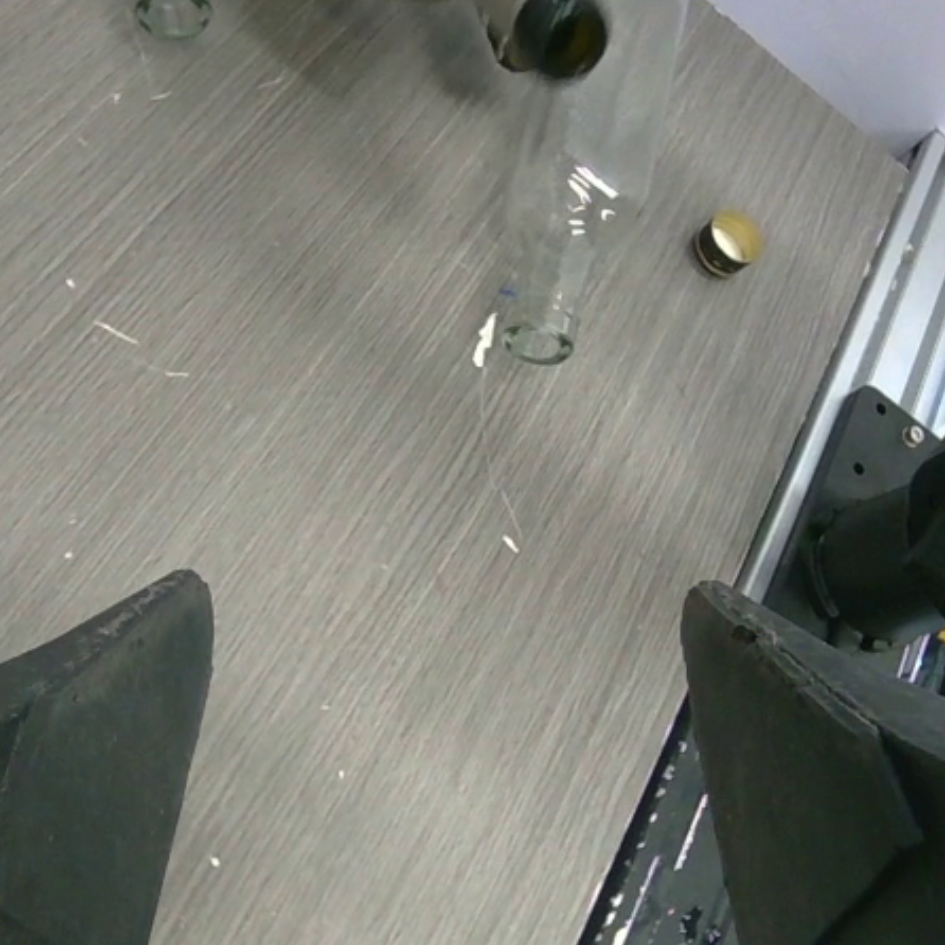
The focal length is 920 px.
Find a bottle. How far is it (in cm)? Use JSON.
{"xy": [594, 126], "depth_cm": 38.7}
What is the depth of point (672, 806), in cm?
36.0
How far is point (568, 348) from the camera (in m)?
0.38
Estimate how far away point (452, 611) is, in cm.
35.2
